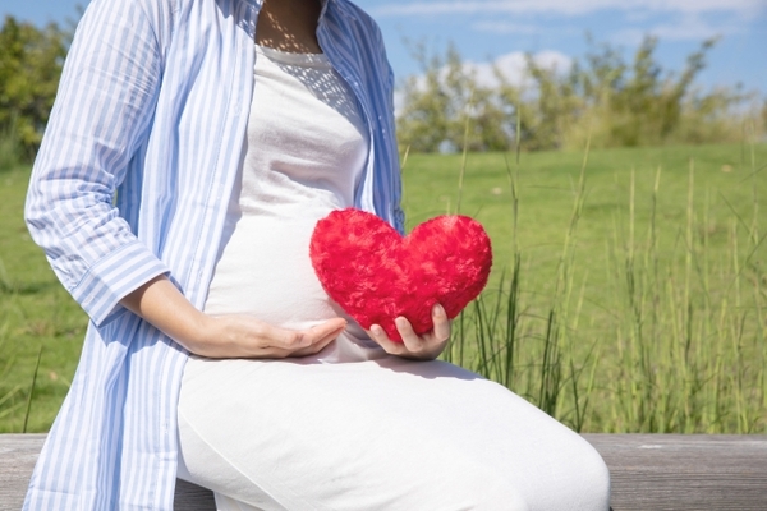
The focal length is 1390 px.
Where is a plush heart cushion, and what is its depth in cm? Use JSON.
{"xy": [399, 267], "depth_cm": 157.2}
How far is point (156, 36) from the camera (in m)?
1.616
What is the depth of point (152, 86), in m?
1.608
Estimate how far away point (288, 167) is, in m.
1.682
